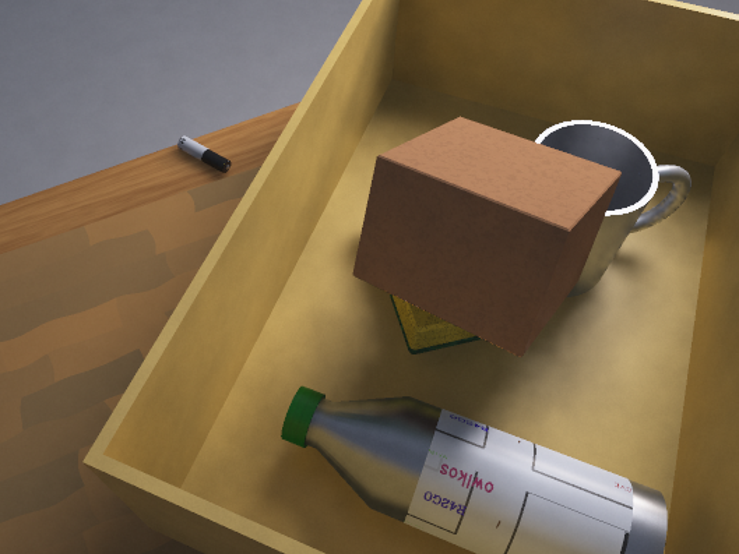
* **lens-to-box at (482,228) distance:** 30.3 cm.
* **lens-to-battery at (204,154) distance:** 49.6 cm.
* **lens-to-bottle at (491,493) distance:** 32.5 cm.
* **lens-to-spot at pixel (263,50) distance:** 180.2 cm.
